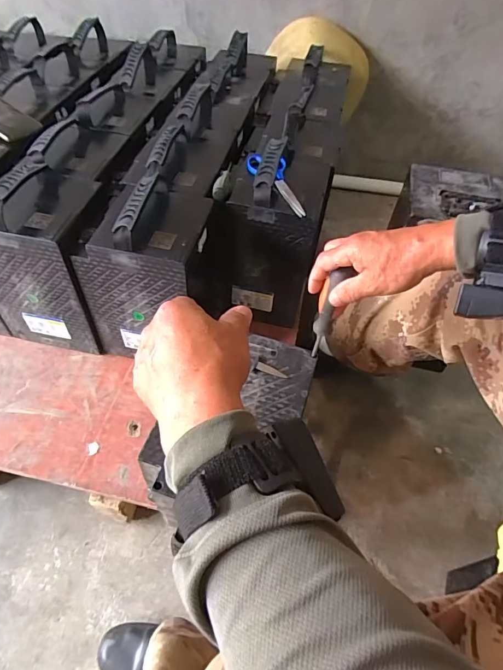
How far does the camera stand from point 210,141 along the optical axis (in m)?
0.750

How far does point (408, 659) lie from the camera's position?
0.161 metres

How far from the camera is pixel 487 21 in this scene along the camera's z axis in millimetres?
989

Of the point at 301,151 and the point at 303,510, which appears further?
the point at 301,151

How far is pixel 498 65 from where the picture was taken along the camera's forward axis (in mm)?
1043

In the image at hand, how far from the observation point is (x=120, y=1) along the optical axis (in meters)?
1.057

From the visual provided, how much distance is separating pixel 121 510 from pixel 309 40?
1.084m

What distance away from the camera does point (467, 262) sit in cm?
39.6

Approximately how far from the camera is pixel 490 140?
45.78 inches

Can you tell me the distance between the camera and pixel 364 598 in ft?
0.578

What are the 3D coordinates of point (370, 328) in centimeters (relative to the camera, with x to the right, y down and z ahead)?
(20.7, -1.1, 73.0)

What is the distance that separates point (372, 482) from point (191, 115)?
2.420 ft

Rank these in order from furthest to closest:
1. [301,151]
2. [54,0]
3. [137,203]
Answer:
[54,0] > [301,151] > [137,203]

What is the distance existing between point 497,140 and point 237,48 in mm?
744

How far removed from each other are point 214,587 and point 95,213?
0.590 meters

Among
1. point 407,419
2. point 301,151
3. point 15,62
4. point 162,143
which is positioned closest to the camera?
point 162,143

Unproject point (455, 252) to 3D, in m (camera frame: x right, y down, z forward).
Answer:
(0.188, -0.076, 0.392)

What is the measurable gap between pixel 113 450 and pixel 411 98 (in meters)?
1.126

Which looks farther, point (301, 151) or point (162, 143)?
point (301, 151)

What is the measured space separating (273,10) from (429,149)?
1.804 ft

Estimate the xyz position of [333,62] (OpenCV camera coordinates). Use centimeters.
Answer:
(19.0, -63.4, 99.0)

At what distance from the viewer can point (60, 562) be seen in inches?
25.15

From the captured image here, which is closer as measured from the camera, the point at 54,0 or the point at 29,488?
the point at 29,488
